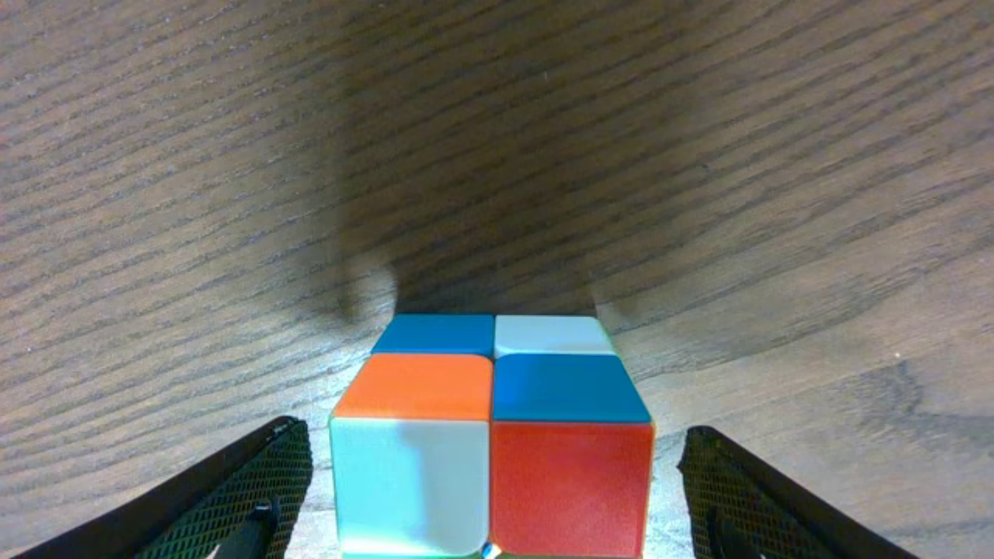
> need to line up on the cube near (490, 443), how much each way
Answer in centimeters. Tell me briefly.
It needs 0.0 cm left and 1.8 cm up.
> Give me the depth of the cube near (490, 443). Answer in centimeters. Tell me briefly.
It's roughly 7.4 cm from the lens.
